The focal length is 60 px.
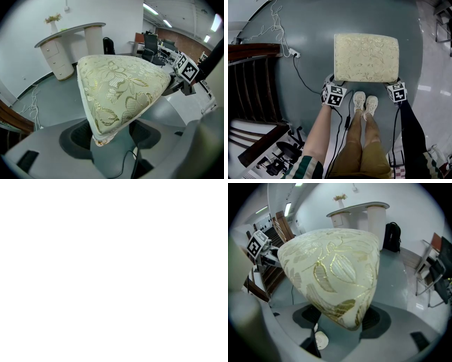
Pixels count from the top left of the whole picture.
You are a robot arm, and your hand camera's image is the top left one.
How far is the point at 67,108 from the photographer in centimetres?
54.6

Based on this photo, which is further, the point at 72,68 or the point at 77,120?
the point at 72,68

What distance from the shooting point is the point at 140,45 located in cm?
119.9

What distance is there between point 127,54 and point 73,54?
159.3 centimetres

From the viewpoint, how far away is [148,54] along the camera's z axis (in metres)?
1.146

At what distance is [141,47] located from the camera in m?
1.246

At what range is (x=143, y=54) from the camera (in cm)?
126.6

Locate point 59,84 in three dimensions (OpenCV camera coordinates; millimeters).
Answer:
(-982, -104, 826)

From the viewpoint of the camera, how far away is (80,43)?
0.951 metres

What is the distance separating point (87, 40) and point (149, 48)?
1341mm

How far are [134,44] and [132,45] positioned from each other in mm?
130

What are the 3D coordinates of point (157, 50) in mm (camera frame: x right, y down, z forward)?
(1200, -1045, 1094)

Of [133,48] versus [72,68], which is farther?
[133,48]

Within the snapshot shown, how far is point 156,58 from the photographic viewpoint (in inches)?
48.23

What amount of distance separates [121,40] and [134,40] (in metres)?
0.505

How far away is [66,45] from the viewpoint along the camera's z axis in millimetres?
820

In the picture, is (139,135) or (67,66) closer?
(139,135)
